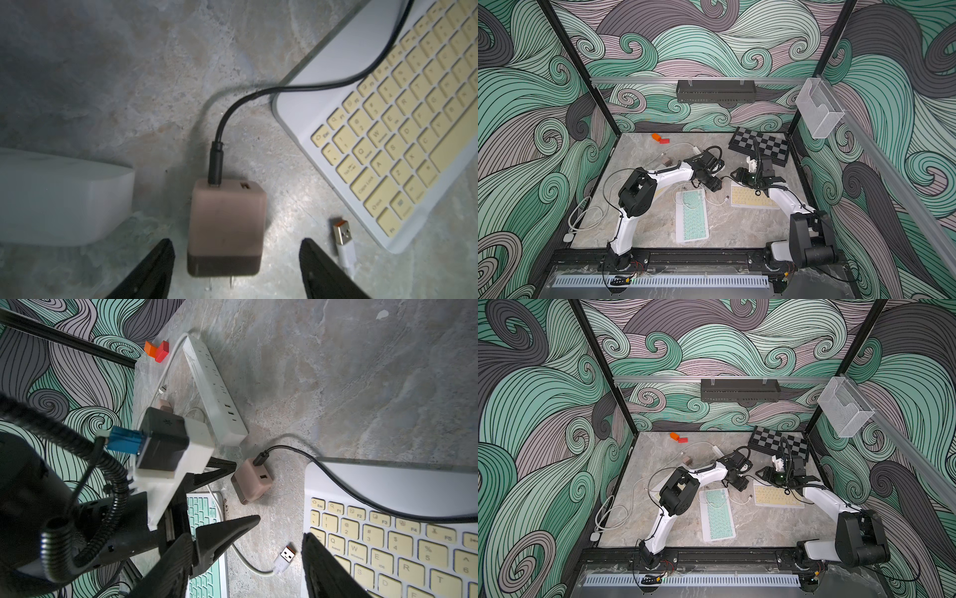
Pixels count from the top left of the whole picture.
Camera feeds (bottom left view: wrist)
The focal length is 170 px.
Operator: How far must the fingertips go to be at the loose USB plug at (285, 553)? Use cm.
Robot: Roughly 13.5 cm
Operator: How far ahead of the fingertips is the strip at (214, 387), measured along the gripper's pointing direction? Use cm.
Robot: Roughly 20.8 cm
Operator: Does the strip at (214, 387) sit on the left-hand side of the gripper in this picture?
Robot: Yes
